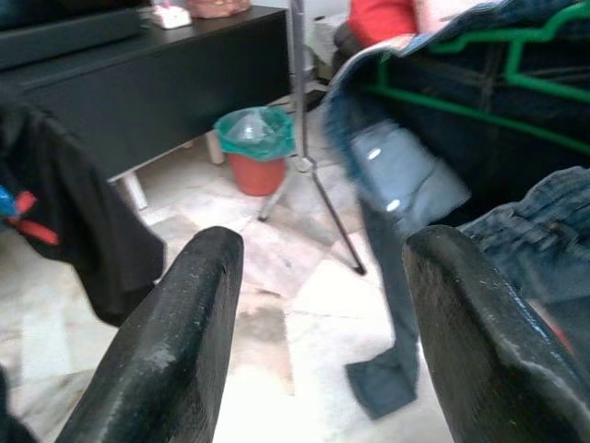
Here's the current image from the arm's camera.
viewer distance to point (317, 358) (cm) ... 86.6
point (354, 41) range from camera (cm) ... 106.7
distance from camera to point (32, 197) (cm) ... 43.4
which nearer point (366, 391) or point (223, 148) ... point (366, 391)
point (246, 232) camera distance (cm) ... 118.6
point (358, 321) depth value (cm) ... 93.2
